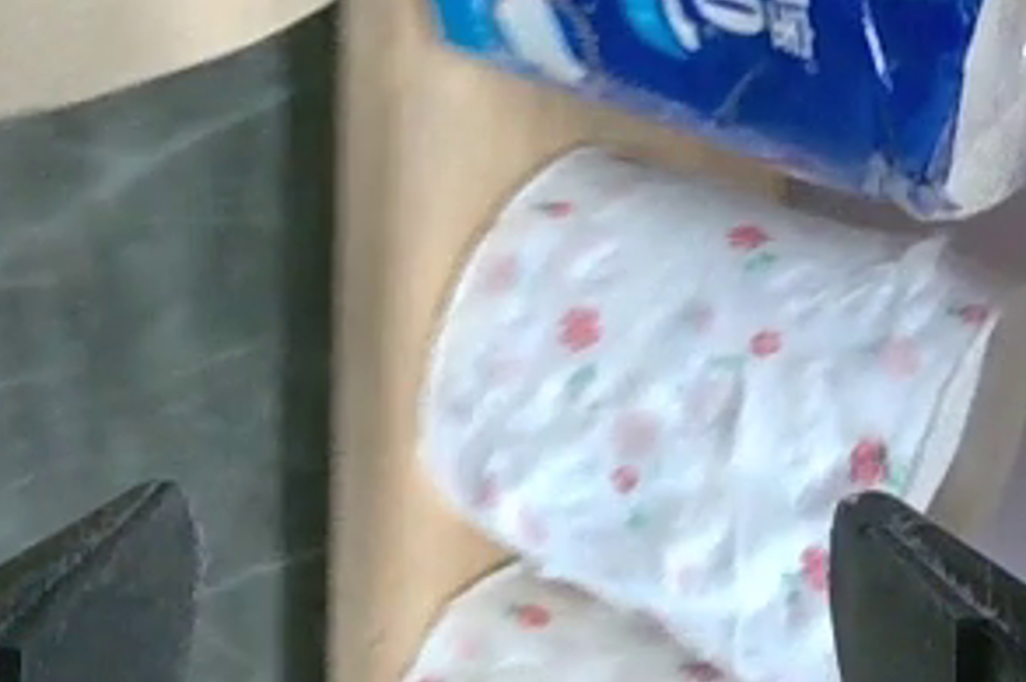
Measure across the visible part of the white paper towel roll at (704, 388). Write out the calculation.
True size ≈ 13.0 cm
Opposite edges: (469, 262), (966, 528)
Size in the image = √((966 − 469)² + (528 − 262)²) = 564 px
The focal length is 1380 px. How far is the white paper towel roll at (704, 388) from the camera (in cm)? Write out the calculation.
Distance = focal length × true size ÷ size in the image = 1380 × 13.0 ÷ 564 = 31.8 cm
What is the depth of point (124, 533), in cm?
12.1
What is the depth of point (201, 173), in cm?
33.4
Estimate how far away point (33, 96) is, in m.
0.167
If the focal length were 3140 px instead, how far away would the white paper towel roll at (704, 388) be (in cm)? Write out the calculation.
Distance = focal length × true size ÷ size in the image = 3140 × 13.0 ÷ 564 = 72.4 cm
